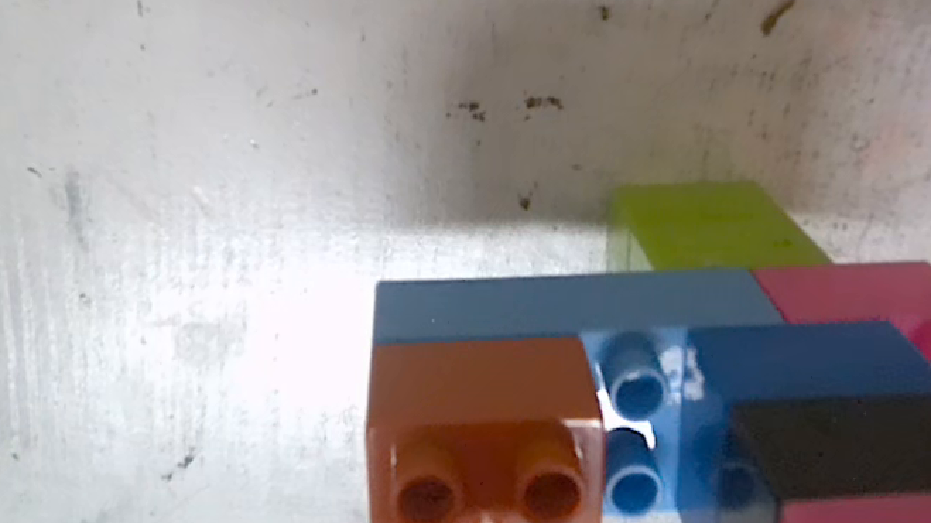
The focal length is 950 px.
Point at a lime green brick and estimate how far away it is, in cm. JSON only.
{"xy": [716, 224], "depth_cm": 18.1}
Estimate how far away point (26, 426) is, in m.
0.205
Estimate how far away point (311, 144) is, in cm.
18.9
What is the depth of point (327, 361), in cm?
20.4
